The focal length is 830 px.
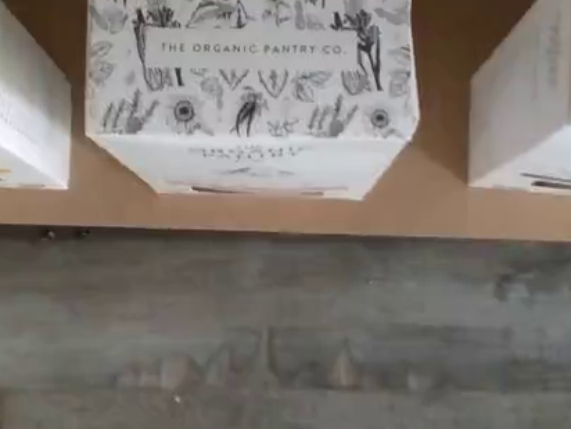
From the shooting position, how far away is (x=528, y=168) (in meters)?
0.403

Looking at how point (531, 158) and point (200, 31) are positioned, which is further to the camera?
point (531, 158)

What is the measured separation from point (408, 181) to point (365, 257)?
8.4cm

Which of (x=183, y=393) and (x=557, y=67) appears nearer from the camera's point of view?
(x=557, y=67)

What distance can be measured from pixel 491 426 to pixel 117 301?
9.90 inches

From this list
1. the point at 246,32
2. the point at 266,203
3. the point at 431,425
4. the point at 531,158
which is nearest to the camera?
the point at 246,32

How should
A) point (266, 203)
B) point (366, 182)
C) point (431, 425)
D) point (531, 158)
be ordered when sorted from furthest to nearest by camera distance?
point (431, 425) → point (266, 203) → point (366, 182) → point (531, 158)

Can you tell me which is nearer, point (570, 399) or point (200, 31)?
point (200, 31)

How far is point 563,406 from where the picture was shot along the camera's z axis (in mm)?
537

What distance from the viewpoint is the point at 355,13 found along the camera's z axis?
300 mm

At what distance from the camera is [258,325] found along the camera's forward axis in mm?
542

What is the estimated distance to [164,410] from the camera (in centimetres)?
53.4

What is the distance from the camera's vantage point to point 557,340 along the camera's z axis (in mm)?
543

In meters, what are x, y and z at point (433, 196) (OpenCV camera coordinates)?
(0.086, -0.010, 0.483)

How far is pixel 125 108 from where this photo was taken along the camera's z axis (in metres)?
0.302

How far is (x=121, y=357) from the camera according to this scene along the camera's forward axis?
53.8 centimetres

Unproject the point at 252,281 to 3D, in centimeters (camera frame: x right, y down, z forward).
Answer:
(-2.1, 4.3, 54.7)

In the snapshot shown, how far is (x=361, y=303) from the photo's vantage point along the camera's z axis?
21.47 inches

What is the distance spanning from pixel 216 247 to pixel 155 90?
0.256 metres

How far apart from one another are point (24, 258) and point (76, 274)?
0.035m

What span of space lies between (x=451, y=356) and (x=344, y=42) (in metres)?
0.298

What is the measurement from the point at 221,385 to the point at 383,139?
0.281 m

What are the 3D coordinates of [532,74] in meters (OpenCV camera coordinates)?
(0.106, -0.060, 0.356)
